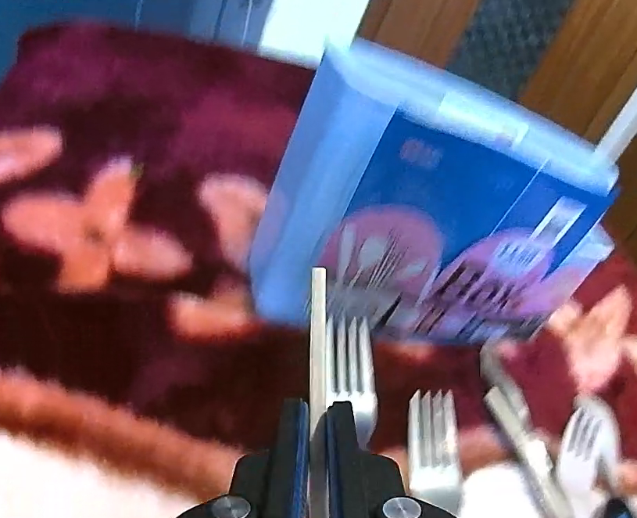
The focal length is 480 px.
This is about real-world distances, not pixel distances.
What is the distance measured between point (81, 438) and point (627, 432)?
30.7 cm

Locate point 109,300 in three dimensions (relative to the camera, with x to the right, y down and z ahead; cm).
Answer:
(-9.3, 1.7, 19.9)

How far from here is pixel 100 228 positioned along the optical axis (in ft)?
0.77

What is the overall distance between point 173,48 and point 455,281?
0.34m

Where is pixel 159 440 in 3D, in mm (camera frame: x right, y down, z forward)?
(-59, 66, 163)

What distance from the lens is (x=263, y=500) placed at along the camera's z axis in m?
0.08

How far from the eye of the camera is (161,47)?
39.2 cm

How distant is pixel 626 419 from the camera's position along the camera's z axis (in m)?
0.26

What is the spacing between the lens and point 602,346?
30.1cm

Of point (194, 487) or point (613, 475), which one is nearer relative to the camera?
point (194, 487)

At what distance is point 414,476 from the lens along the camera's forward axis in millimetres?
186

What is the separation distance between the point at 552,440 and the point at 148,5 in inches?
36.43

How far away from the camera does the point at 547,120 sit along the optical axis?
1.41 meters

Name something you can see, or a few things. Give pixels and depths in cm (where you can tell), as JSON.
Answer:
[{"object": "utensil box", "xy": [434, 223], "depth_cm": 18.9}, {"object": "dark red blanket", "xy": [114, 106], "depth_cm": 30.4}, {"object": "pale chopstick", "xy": [319, 332]}, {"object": "white plastic fork", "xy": [587, 442], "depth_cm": 21.4}]

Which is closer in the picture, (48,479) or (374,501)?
(374,501)

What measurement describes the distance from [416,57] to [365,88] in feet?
4.61

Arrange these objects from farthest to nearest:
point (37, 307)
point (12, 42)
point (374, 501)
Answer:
1. point (12, 42)
2. point (37, 307)
3. point (374, 501)

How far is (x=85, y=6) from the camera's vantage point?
24.32 inches
